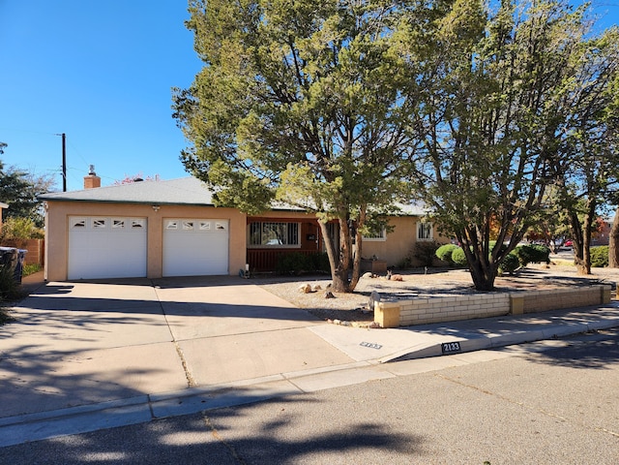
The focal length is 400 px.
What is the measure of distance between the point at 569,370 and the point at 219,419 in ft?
15.9

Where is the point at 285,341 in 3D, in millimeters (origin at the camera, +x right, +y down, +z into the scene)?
(-407, 1870, 6836)

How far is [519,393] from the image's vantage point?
15.5ft

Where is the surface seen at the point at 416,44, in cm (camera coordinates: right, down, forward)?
(200, -351, 743)

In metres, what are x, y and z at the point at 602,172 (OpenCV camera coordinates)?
(8.26, -1.68, 11.23)

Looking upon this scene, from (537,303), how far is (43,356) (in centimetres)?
1010

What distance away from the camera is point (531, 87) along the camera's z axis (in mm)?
10602

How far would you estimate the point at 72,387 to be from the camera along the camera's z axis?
189 inches

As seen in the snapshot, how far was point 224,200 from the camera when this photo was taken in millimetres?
10469

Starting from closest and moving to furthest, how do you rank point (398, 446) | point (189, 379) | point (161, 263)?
point (398, 446), point (189, 379), point (161, 263)

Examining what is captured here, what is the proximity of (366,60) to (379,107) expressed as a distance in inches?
43.0

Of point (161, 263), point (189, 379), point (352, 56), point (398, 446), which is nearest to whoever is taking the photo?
point (398, 446)

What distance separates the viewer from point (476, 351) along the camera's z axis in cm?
671

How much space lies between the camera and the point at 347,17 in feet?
27.6

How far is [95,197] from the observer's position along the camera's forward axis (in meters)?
13.5

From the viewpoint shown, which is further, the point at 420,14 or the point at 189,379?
the point at 420,14

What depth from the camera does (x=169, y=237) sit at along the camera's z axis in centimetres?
1468

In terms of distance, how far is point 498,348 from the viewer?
688cm

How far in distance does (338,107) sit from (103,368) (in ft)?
20.3

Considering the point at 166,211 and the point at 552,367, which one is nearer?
the point at 552,367

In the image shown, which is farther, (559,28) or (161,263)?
(161,263)

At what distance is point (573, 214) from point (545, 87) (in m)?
5.38

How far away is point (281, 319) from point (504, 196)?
6.56 meters
